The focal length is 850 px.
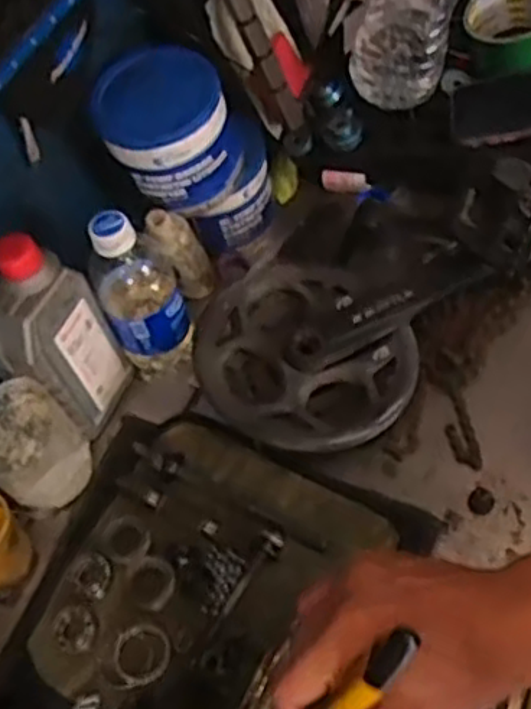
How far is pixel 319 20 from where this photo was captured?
857 mm

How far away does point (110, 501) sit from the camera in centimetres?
67.0

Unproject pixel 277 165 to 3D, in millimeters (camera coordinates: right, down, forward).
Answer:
(12, -182, 811)

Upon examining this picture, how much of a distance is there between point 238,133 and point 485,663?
20.23 inches

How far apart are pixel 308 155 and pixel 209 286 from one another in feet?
0.51

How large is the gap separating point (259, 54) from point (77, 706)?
0.53 metres

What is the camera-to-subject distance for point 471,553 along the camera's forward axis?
0.60 m

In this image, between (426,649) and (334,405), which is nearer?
(426,649)

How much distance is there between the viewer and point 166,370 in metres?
0.75

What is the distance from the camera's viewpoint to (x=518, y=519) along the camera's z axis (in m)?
0.60

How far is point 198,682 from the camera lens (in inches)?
23.07

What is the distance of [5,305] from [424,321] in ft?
1.10

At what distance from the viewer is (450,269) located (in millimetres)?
743

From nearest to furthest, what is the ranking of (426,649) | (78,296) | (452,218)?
(426,649) < (78,296) < (452,218)

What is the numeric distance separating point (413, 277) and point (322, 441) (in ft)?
0.61

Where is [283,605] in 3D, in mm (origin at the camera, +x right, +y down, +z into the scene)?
(13, 177, 602)

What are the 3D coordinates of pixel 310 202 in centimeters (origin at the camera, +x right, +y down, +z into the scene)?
(4.4, -14.6, 81.4)

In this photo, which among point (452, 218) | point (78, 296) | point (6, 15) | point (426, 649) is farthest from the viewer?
point (452, 218)

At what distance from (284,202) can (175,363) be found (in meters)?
0.20

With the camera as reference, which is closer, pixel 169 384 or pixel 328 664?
pixel 328 664

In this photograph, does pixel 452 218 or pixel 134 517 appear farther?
pixel 452 218

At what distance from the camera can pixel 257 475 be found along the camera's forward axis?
66.2 centimetres

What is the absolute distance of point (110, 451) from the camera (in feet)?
2.33
